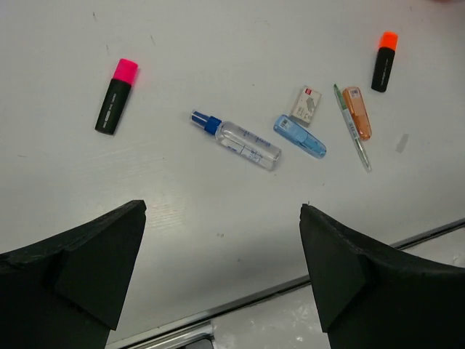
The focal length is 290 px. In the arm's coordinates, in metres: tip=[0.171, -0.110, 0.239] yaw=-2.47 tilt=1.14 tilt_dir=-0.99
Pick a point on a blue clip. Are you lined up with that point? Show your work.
Blue clip: at (299, 136)
Going straight down, the gripper lands at: (194, 232)
Error right in the picture ≈ 0.142 m
Error up in the picture ≈ 0.135 m
Picture right, in the arm's axes = (cos(yaw), sin(yaw)) = (cos(-2.47), sin(-2.47)) = (-0.783, -0.622)
Picture up, in the arm's axes = (-sin(yaw), cos(yaw)) = (0.622, -0.783)
Move = error right × picture right + error up × picture up = 0.142 × (-0.783, -0.622) + 0.135 × (0.622, -0.783) = (-0.027, -0.194) m
Target = tip + move = (0.171, -0.110) + (-0.027, -0.194) = (0.144, -0.304) m
Length of the move = √((-0.027)² + (-0.194)²) = 0.196 m
Lined up (within 0.02 m)? 0.196 ≥ 0.02, so no
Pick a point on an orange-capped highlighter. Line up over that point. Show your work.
Orange-capped highlighter: at (383, 61)
Going straight down, the gripper lands at: (194, 232)
Error right in the picture ≈ 0.289 m
Error up in the picture ≈ 0.272 m
Picture right, in the arm's axes = (cos(yaw), sin(yaw)) = (cos(-2.47), sin(-2.47)) = (-0.783, -0.622)
Picture up, in the arm's axes = (-sin(yaw), cos(yaw)) = (0.622, -0.783)
Move = error right × picture right + error up × picture up = 0.289 × (-0.783, -0.622) + 0.272 × (0.622, -0.783) = (-0.057, -0.393) m
Target = tip + move = (0.171, -0.110) + (-0.057, -0.393) = (0.114, -0.503) m
Length of the move = √((-0.057)² + (-0.393)²) = 0.397 m
Lined up before the move (within 0.02 m)? 0.397 ≥ 0.02, so no
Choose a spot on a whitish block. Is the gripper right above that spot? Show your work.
Whitish block: at (306, 105)
Going straight down, the gripper lands at: (194, 232)
Error right in the picture ≈ 0.154 m
Error up in the picture ≈ 0.182 m
Picture right, in the arm's axes = (cos(yaw), sin(yaw)) = (cos(-2.47), sin(-2.47)) = (-0.783, -0.622)
Picture up, in the arm's axes = (-sin(yaw), cos(yaw)) = (0.622, -0.783)
Move = error right × picture right + error up × picture up = 0.154 × (-0.783, -0.622) + 0.182 × (0.622, -0.783) = (-0.007, -0.238) m
Target = tip + move = (0.171, -0.110) + (-0.007, -0.238) = (0.164, -0.348) m
Length of the move = √((-0.007)² + (-0.238)²) = 0.238 m
Lined up (within 0.02 m)? 0.238 ≥ 0.02, so no
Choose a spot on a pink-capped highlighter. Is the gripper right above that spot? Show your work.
Pink-capped highlighter: at (116, 96)
Going straight down, the gripper lands at: (194, 232)
Error right in the picture ≈ -0.108 m
Error up in the picture ≈ 0.171 m
Picture right, in the arm's axes = (cos(yaw), sin(yaw)) = (cos(-2.47), sin(-2.47)) = (-0.783, -0.622)
Picture up, in the arm's axes = (-sin(yaw), cos(yaw)) = (0.622, -0.783)
Move = error right × picture right + error up × picture up = -0.108 × (-0.783, -0.622) + 0.171 × (0.622, -0.783) = (0.191, -0.067) m
Target = tip + move = (0.171, -0.110) + (0.191, -0.067) = (0.362, -0.177) m
Length of the move = √(0.191² + (-0.067)²) = 0.202 m
Lined up (within 0.02 m)? 0.202 ≥ 0.02, so no
